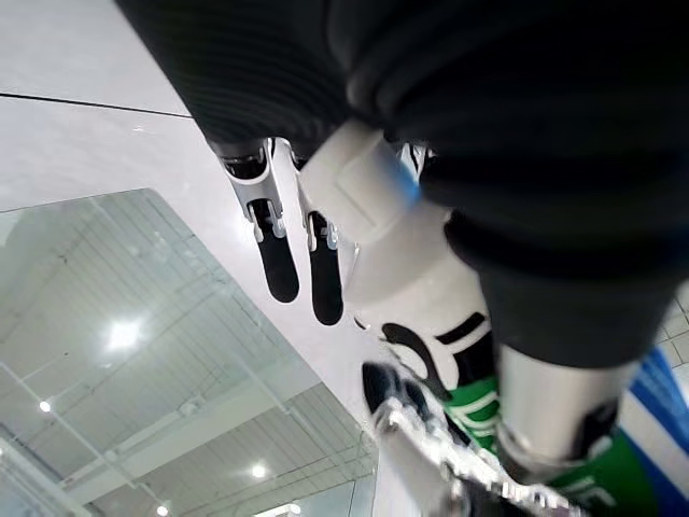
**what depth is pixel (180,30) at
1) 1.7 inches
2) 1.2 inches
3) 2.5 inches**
3

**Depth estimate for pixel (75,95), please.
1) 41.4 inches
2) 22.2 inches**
2

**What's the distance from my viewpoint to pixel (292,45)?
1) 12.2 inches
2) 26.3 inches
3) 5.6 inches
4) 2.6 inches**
4

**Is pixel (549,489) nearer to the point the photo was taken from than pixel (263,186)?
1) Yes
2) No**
1

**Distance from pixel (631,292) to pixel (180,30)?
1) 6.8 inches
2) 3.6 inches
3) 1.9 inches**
2

